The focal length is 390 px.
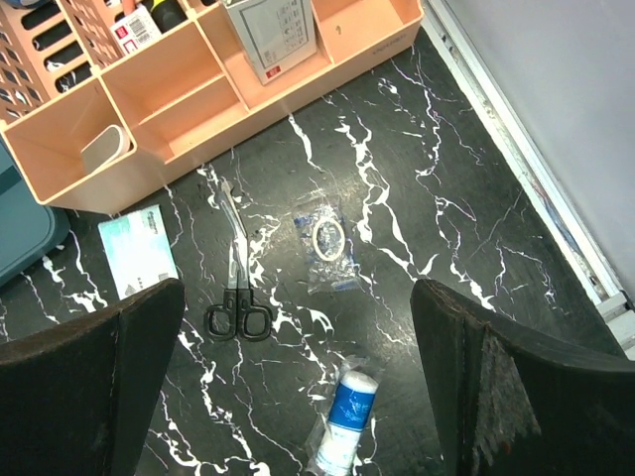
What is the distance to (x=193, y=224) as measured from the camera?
0.360 metres

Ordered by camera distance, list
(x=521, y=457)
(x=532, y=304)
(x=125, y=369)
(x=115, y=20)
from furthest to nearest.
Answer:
1. (x=115, y=20)
2. (x=532, y=304)
3. (x=125, y=369)
4. (x=521, y=457)

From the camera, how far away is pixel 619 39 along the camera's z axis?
23.9cm

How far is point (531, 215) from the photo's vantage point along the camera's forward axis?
0.344 m

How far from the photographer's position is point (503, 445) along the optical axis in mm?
81

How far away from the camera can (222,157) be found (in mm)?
360

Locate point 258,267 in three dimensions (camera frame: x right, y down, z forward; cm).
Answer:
(-5.4, 2.3, 35.6)

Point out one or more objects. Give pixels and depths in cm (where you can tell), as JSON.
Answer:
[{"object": "bandage roll", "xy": [345, 412], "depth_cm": 31.9}, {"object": "small ring bag", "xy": [327, 243]}]

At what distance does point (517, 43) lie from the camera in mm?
323

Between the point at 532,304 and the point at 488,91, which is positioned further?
the point at 488,91

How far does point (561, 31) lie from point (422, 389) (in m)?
0.301

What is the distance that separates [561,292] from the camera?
341 mm

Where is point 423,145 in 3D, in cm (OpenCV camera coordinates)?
(9.4, -8.7, 35.1)

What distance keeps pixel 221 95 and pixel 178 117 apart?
4.0cm

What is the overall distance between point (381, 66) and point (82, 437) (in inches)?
13.99

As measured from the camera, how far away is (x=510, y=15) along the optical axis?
31.3 centimetres

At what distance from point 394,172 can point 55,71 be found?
334mm

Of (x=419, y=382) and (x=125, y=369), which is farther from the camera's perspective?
(x=419, y=382)
